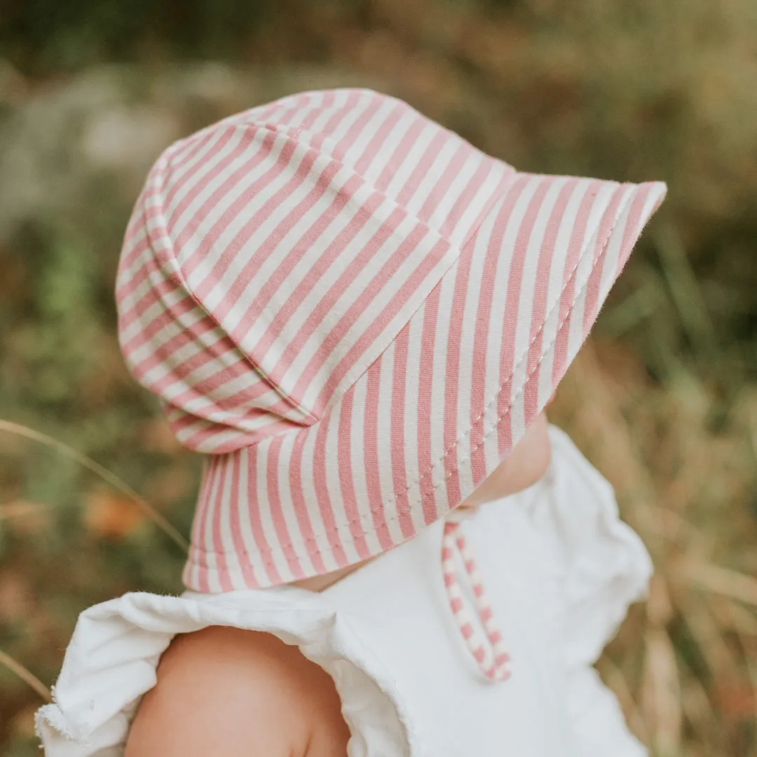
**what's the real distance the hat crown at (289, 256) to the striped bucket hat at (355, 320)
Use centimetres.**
Around 3.7 centimetres.

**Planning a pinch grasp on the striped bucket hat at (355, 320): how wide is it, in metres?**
Around 0.247 metres.

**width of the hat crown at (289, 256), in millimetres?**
Around 159 millimetres.

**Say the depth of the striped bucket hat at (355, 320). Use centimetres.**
Around 46.6 centimetres.

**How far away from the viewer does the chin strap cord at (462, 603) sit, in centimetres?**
Around 52.9 centimetres.

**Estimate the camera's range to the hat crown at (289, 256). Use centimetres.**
Around 47.0 centimetres.

